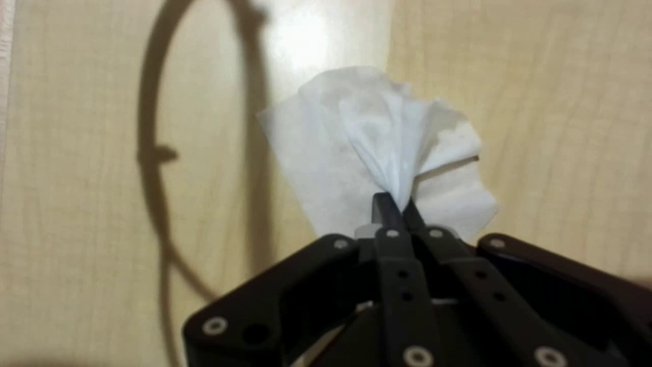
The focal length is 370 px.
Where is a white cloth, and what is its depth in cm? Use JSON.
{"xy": [326, 158], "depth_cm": 17.2}
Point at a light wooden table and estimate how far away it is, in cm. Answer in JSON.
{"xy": [570, 127], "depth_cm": 16.5}
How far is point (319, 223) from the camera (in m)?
0.177
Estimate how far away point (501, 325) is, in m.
0.078
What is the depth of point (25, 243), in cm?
19.5
